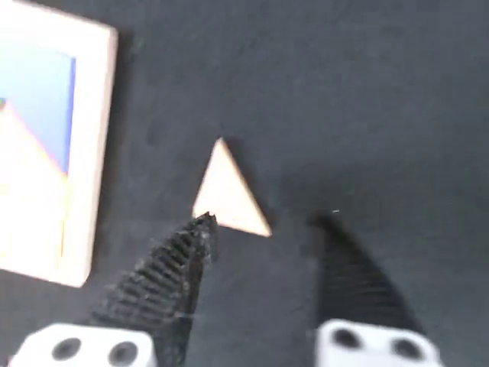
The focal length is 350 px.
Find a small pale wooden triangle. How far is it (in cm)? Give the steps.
Pixel: (225, 195)
Edge pixels: (193, 214), (246, 186)
Size in the image = √((246 − 193)² + (214 − 186)²) = 60 px
True size ≈ 2.8 cm
Depth = focal length × true size ÷ size in the image = 350 × 2.8 ÷ 60 = 16.3 cm
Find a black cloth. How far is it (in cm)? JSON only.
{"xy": [348, 105], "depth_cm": 13.4}
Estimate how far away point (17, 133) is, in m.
0.137
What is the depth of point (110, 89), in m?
0.131
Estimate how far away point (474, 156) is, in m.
0.143
